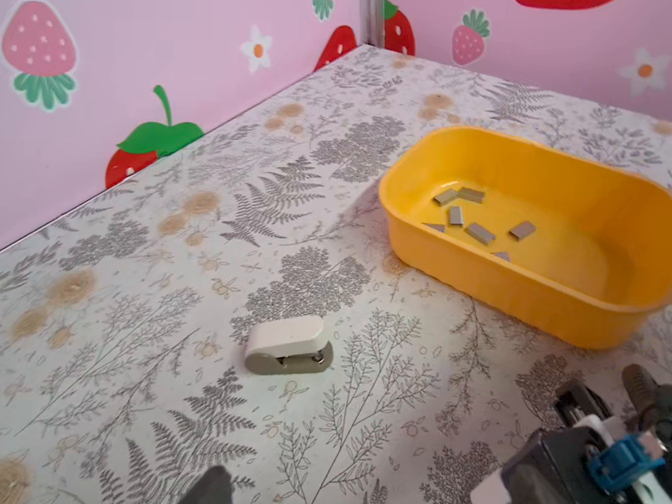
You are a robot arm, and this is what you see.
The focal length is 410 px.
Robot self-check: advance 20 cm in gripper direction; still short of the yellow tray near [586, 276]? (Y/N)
Y
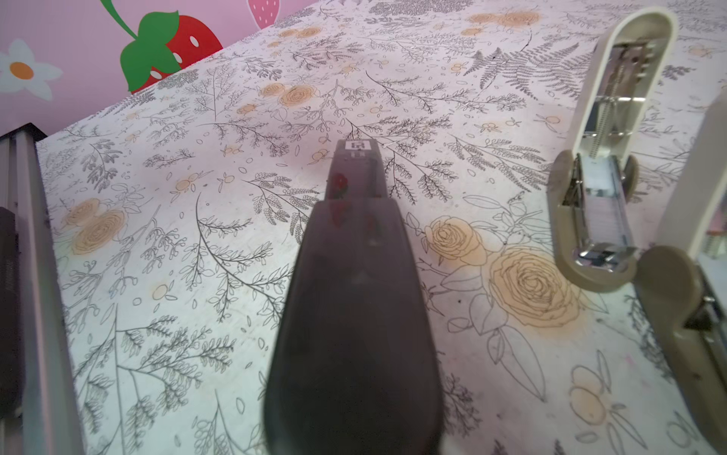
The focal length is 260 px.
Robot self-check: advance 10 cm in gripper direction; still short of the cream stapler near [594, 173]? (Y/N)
N
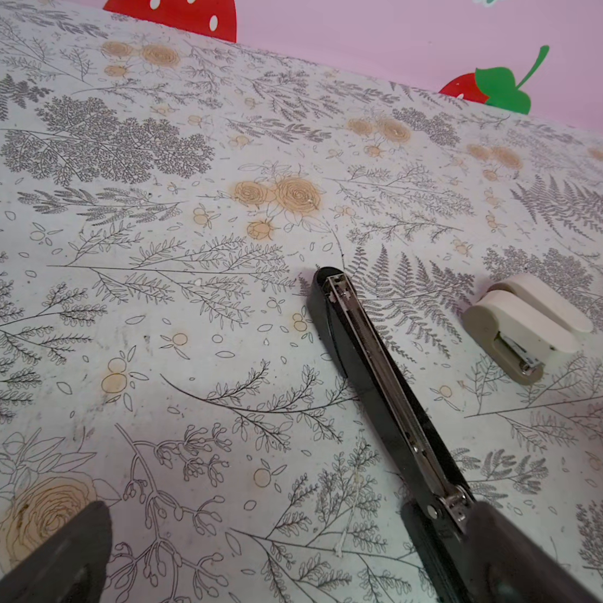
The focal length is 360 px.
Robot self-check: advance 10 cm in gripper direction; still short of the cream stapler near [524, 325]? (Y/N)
Y
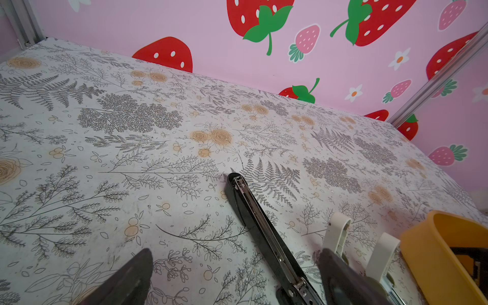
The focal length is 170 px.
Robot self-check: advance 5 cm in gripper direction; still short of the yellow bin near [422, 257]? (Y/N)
Y
